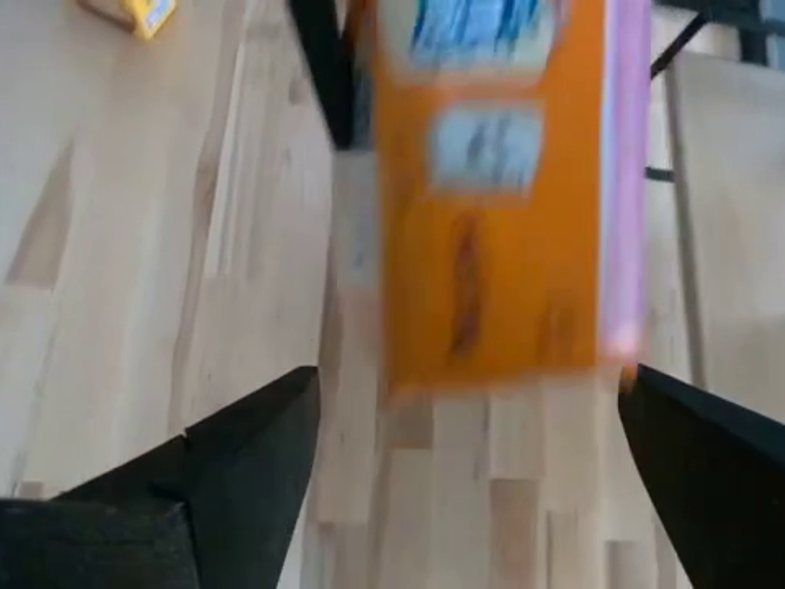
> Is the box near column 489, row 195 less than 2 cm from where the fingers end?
No.
